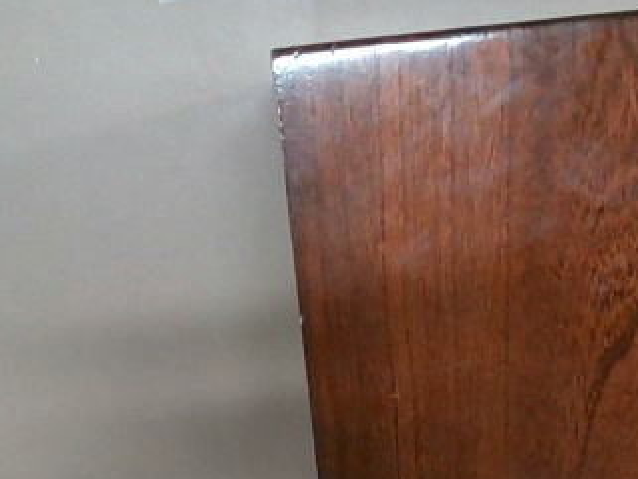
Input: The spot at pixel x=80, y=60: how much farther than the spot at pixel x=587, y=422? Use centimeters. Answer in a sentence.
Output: The additional distance from the camera to the spot at pixel x=80, y=60, beyond the spot at pixel x=587, y=422, is 17.0 cm.
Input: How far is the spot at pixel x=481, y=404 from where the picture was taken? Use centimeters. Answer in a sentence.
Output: From the lens, the spot at pixel x=481, y=404 is about 33.9 cm away.
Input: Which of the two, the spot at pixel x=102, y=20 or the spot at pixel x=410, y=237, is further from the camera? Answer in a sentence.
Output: Between the spot at pixel x=102, y=20 and the spot at pixel x=410, y=237, the object deeper in the scene is the spot at pixel x=102, y=20.
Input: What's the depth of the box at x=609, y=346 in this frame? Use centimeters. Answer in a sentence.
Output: From where the picture was taken, the box at x=609, y=346 is about 33.9 cm away.
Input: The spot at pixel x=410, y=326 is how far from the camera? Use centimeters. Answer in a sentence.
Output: The spot at pixel x=410, y=326 appears at a camera distance of 33.2 cm.
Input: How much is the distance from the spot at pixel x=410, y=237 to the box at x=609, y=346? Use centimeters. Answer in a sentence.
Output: The box at x=609, y=346 lies at a distance from the spot at pixel x=410, y=237 of about 10.0 cm.
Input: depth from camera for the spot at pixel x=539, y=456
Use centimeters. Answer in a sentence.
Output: The camera is separated from the spot at pixel x=539, y=456 by 34.4 cm.
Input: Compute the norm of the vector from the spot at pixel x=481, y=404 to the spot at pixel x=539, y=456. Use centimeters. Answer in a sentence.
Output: Measured point to point, the spot at pixel x=481, y=404 and the spot at pixel x=539, y=456 are 3.6 cm apart.
